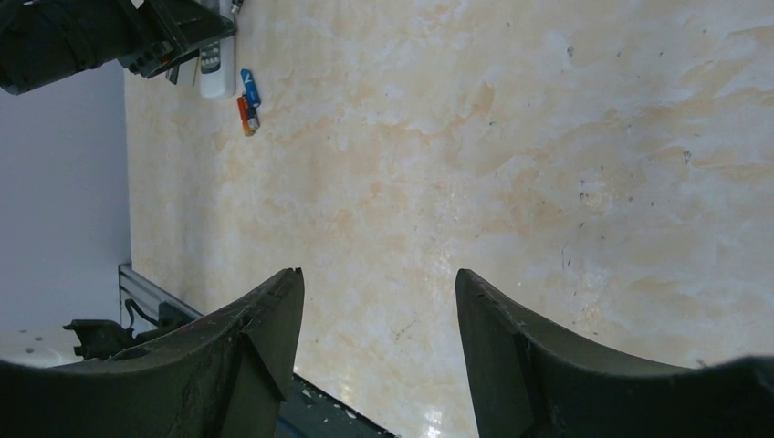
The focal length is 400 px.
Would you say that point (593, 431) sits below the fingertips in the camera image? Yes.
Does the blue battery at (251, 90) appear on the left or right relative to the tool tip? Left, as far as I can tell.
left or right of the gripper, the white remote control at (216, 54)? Left.
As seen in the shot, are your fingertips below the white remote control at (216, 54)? Yes.
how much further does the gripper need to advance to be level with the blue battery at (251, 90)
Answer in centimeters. About 29.8 centimetres, forward only.
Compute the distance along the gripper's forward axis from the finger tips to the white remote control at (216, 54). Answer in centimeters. It's 34.7 centimetres.
